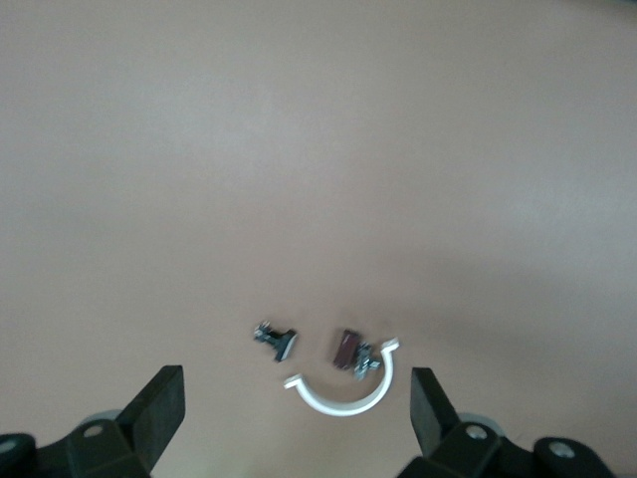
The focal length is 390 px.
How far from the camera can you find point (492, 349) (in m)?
0.628

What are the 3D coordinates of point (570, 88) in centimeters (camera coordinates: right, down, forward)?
(36.9, -23.0, 56.7)

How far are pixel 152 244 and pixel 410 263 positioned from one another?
1.408ft

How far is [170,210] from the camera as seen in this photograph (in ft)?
2.092

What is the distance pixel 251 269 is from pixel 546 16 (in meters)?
0.586

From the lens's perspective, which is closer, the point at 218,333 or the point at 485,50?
the point at 485,50

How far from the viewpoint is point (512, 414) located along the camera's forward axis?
64.0cm

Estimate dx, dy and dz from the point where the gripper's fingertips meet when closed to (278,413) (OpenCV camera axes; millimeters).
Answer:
(-66, 236, 507)

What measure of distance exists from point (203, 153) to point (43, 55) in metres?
0.304

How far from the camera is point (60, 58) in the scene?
617 mm

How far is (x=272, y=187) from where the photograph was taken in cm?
62.0

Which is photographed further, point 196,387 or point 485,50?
point 196,387

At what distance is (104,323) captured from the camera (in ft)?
2.210

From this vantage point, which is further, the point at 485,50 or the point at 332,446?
the point at 332,446

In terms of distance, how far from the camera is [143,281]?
65.8cm

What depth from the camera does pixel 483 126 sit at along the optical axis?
0.583 m

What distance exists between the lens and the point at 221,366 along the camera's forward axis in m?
0.668

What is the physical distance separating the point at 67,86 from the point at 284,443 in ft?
2.312

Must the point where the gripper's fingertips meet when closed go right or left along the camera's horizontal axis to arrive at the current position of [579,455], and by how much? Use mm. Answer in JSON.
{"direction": "right", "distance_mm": 74}

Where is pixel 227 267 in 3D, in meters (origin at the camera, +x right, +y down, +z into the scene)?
(-0.157, 0.040, 0.644)

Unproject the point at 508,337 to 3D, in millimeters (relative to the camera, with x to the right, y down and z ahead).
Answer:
(303, 152, 623)

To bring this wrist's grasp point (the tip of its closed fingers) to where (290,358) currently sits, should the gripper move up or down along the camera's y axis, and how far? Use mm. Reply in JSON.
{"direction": "down", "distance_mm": 133}

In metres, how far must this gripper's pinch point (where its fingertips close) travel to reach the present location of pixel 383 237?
0.472

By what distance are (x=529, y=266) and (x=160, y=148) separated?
2.034ft

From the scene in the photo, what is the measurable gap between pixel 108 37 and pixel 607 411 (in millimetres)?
1007
